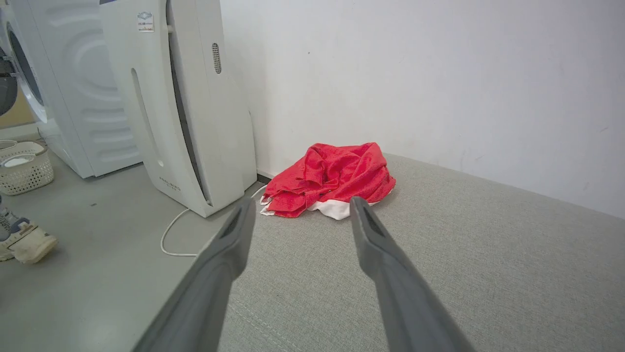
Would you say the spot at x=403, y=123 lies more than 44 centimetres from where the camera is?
yes

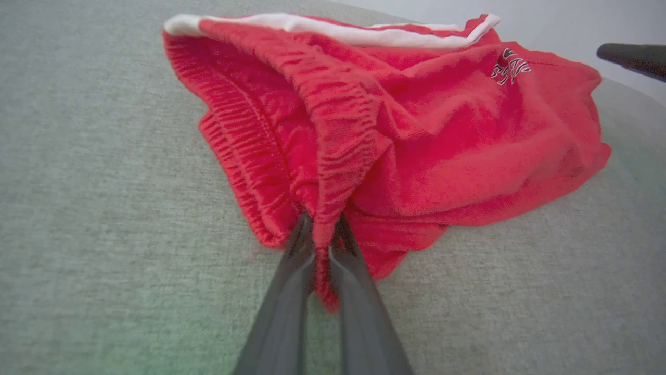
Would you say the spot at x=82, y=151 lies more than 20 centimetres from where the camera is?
no

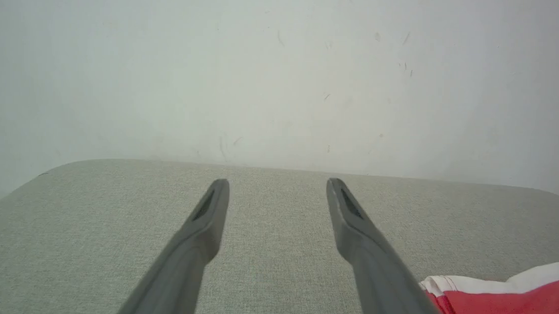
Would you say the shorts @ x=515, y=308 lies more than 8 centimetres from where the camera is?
yes

